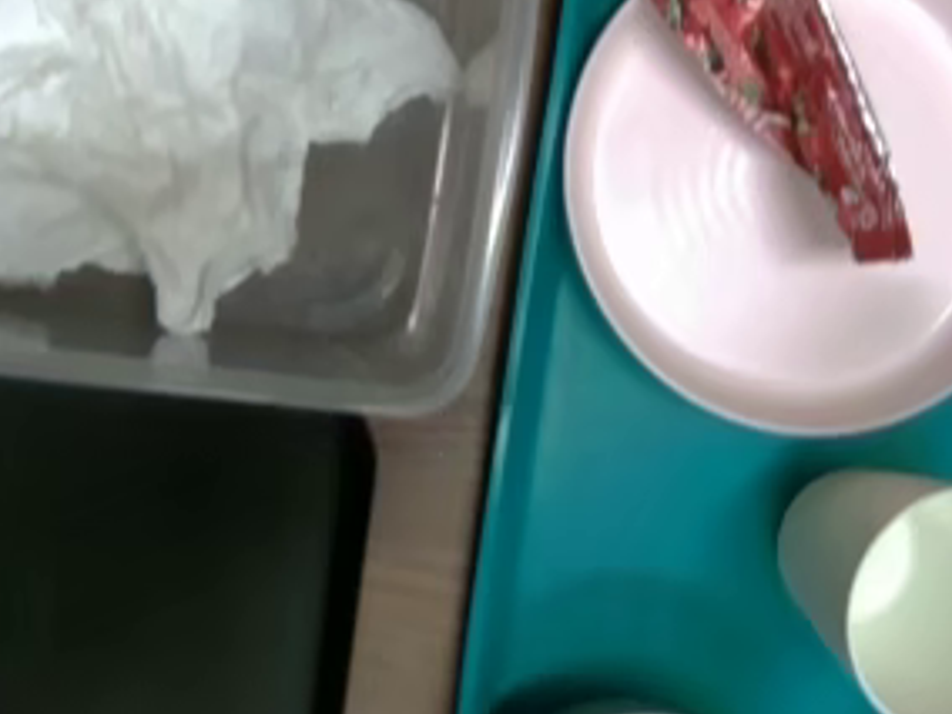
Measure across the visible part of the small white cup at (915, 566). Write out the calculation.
Physical span ~ 6.7 cm
Edge pixels: (876, 704), (939, 485)
Span in pixels = sqrt((939 - 876)**2 + (704 - 485)**2) = 228 px
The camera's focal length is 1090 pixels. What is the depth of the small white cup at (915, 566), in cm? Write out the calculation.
Distance from the camera = focal length * physical span / span in pixels = 1090 * 6.7 / 228 = 32.0 cm
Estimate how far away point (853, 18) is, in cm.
40.1
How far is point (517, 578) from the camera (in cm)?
39.1
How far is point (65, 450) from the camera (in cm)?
37.4
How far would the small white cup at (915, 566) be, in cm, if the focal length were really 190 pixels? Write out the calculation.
Distance from the camera = focal length * physical span / span in pixels = 190 * 6.7 / 228 = 5.6 cm
